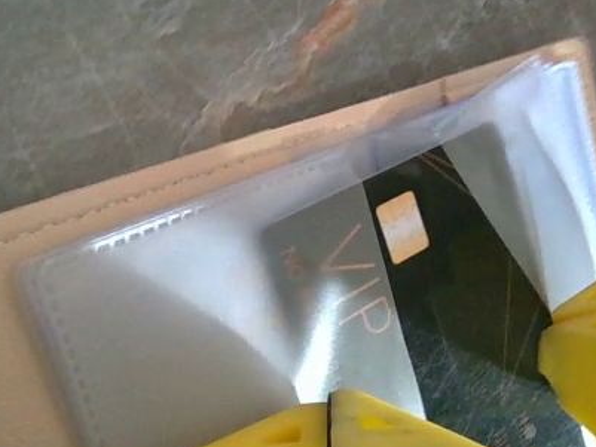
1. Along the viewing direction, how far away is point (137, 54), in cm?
9.4 centimeters.
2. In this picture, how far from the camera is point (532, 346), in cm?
12.5 centimeters.
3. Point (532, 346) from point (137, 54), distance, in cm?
9.9 centimeters.
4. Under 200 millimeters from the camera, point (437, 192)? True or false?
True.
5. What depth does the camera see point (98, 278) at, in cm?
8.1 centimeters.
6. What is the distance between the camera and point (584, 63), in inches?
6.5 inches.
